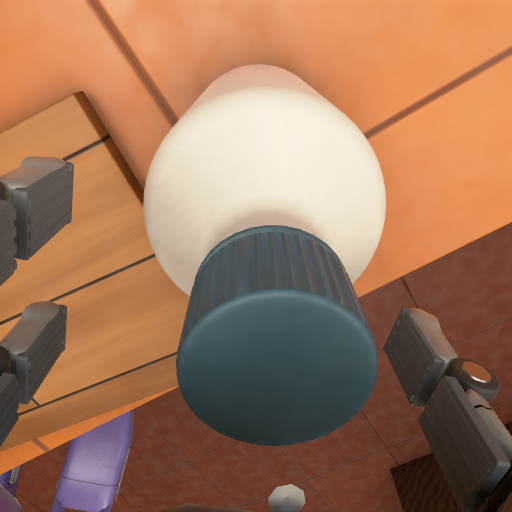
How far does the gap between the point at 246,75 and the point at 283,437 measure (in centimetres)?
14.7

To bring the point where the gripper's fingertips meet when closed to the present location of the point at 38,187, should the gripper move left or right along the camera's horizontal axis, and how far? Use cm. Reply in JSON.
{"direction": "left", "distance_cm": 5.0}

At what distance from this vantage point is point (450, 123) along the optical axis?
274 millimetres

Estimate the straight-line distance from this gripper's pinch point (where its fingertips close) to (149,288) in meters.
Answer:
0.17

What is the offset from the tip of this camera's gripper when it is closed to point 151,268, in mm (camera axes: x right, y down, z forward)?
(-66, -8, 145)

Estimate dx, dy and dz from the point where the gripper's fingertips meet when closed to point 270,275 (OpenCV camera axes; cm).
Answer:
(0.9, -1.4, -7.6)

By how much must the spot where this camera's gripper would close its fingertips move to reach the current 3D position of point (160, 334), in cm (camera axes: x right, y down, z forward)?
(-6.5, 4.2, 17.0)

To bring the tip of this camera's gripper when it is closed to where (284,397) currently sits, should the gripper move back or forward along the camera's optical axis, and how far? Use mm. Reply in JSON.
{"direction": "back", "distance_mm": 71}

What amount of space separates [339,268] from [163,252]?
0.07 m

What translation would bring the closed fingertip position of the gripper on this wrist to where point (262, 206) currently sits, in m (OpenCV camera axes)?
(0.008, -0.030, -0.039)

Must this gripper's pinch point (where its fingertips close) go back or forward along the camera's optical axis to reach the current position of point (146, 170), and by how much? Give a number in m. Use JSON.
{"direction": "forward", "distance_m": 0.132}

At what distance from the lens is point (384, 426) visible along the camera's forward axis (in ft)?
5.46

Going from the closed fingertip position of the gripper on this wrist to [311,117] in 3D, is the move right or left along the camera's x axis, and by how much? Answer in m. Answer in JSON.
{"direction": "right", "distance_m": 0.023}

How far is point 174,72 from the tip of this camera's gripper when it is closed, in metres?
0.17

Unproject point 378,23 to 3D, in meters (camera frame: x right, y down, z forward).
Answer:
(0.071, -0.134, 0.248)

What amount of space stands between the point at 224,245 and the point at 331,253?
2.4 centimetres

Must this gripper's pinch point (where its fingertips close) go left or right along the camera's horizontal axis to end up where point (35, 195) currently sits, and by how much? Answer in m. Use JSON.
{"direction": "left", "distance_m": 0.050}

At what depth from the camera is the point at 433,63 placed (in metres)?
0.26

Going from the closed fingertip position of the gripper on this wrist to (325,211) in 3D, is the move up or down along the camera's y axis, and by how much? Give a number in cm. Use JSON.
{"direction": "up", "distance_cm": 2.9}

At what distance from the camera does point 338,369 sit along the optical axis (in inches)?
3.11
